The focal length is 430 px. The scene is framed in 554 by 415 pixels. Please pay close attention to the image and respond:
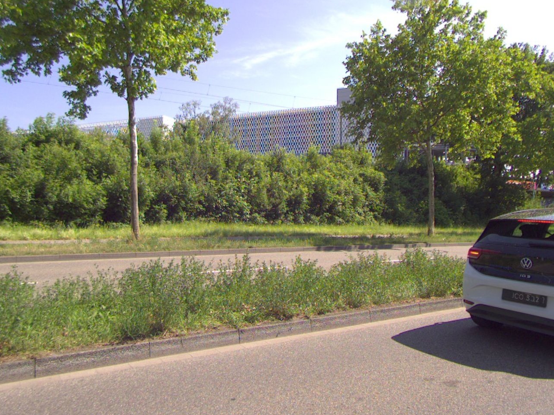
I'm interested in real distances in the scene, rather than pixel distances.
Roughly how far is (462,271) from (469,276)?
124mm

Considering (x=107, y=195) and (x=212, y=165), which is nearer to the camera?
(x=107, y=195)

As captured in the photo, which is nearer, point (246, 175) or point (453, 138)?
point (453, 138)

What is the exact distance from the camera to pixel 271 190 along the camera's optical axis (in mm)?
30622

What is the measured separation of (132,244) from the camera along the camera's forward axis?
12.3m

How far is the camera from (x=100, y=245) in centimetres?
1172

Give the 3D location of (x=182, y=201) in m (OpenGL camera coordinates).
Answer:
(-5.97, 0.36, -26.36)

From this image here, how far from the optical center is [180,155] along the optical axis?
30.3 meters

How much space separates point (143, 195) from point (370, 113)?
42.9 ft

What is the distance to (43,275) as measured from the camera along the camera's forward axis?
8.24 meters

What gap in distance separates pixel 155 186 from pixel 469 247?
23.1 meters

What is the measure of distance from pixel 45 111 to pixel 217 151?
469 inches

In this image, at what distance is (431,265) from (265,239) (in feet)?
27.0

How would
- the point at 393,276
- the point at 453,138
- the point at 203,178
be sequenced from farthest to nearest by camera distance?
the point at 203,178 → the point at 453,138 → the point at 393,276

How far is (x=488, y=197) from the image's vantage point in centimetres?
4510

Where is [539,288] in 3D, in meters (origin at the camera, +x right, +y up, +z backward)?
(2.48, -0.74, -4.27)

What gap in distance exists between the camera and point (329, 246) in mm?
15960

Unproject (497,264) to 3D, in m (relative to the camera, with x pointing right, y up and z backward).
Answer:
(2.27, -0.57, -4.60)

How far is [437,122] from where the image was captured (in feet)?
72.8

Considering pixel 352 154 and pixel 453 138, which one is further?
pixel 352 154

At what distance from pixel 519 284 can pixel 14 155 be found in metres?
25.3

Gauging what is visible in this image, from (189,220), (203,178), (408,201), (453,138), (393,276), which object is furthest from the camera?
(408,201)

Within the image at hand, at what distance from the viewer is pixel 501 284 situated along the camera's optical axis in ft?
14.9
